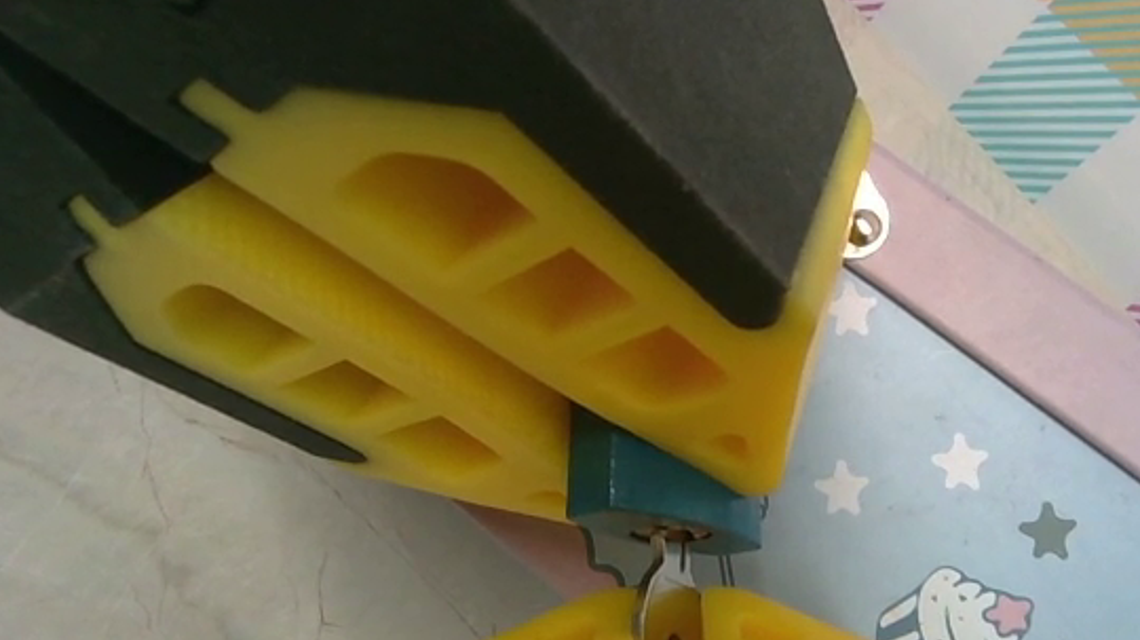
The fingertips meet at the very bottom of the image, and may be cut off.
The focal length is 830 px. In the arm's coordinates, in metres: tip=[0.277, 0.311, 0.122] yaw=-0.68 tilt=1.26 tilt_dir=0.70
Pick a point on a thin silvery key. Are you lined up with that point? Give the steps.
Thin silvery key: at (663, 600)
Spot straight below the gripper: (670, 634)
Gap right in the image ≈ -0.007 m
Gap up in the image ≈ -0.001 m
Image right, in the arm's axes = (cos(yaw), sin(yaw)) = (cos(-0.68), sin(-0.68)) = (0.778, -0.629)
Image up, in the arm's axes = (-sin(yaw), cos(yaw)) = (0.629, 0.778)
Move = gap right · image right + gap up · image up = -0.007 · (0.778, -0.629) + (-0.001) · (0.629, 0.778) = (-0.006, 0.004) m
Goal = tip + move = (0.277, 0.311) + (-0.006, 0.004) = (0.271, 0.315) m
Length of the move = √((-0.006)² + 0.004²) = 0.007 m
Lined up (within 0.02 m)? 0.007 < 0.02, so yes
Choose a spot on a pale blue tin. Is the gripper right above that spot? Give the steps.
Pale blue tin: at (1005, 533)
Spot straight below the gripper: (670, 634)
Gap right in the image ≈ 0.035 m
Gap up in the image ≈ 0.012 m
Image right, in the arm's axes = (cos(yaw), sin(yaw)) = (cos(-0.68), sin(-0.68)) = (0.778, -0.629)
Image up, in the arm's axes = (-sin(yaw), cos(yaw)) = (0.629, 0.778)
Move = gap right · image right + gap up · image up = 0.035 · (0.778, -0.629) + 0.012 · (0.629, 0.778) = (0.035, -0.013) m
Goal = tip + move = (0.277, 0.311) + (0.035, -0.013) = (0.312, 0.298) m
Length of the move = √(0.035² + (-0.013)²) = 0.037 m
Lined up (within 0.02 m)? 0.037 ≥ 0.02, so no
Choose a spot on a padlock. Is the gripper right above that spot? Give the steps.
Padlock: at (651, 501)
Spot straight below the gripper: (670, 634)
Gap right in the image ≈ -0.013 m
Gap up in the image ≈ 0.002 m
Image right, in the arm's axes = (cos(yaw), sin(yaw)) = (cos(-0.68), sin(-0.68)) = (0.778, -0.629)
Image up, in the arm's axes = (-sin(yaw), cos(yaw)) = (0.629, 0.778)
Move = gap right · image right + gap up · image up = -0.013 · (0.778, -0.629) + 0.002 · (0.629, 0.778) = (-0.009, 0.010) m
Goal = tip + move = (0.277, 0.311) + (-0.009, 0.010) = (0.268, 0.321) m
Length of the move = √((-0.009)² + 0.010²) = 0.013 m
Lined up (within 0.02 m)? 0.013 < 0.02, so yes
